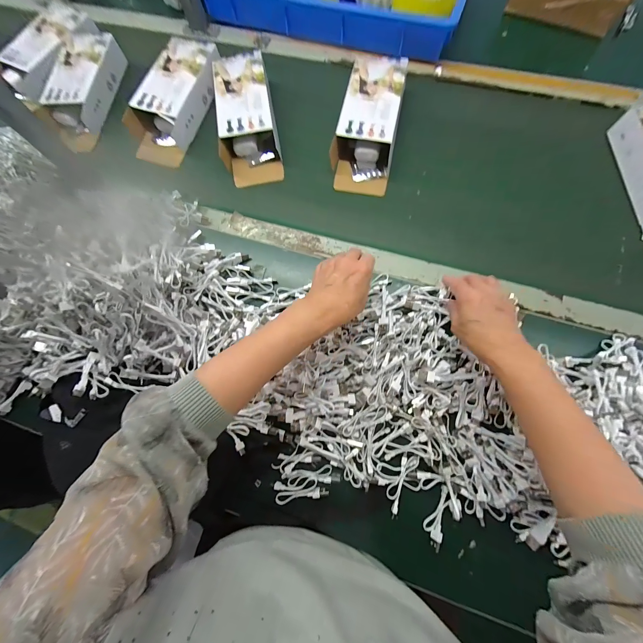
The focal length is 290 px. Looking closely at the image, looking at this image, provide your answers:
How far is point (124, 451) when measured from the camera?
0.236 meters

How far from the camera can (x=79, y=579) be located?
167 millimetres

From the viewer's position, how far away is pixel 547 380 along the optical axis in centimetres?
27.7

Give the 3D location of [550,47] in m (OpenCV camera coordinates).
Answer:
(0.490, -0.585, 0.617)

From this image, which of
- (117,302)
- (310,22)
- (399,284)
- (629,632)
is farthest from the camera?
(310,22)

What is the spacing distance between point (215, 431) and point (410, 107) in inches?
27.36

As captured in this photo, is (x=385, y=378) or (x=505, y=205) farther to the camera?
(x=505, y=205)

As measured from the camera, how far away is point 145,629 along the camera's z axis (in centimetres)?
18.2

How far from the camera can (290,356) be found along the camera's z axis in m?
0.308

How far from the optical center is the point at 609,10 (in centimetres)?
53.7

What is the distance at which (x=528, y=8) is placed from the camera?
1.941ft

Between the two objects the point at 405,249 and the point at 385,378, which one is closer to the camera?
the point at 385,378

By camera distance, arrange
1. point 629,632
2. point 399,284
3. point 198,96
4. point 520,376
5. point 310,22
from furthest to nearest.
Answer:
point 310,22
point 198,96
point 399,284
point 520,376
point 629,632

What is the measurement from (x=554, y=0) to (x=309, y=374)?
2.805 feet

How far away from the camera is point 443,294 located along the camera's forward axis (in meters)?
0.431

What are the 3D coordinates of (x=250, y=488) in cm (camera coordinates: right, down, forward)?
(-9.8, 23.0, 39.8)

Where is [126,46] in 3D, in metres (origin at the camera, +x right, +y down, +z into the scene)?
(-0.419, -0.593, 0.622)

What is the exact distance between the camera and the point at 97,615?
16.0 cm

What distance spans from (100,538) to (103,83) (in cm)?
79.4

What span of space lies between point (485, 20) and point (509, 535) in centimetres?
98.8

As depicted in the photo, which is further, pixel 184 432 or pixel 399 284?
pixel 399 284

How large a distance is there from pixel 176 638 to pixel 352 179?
0.596 metres

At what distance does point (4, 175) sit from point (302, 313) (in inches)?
21.59
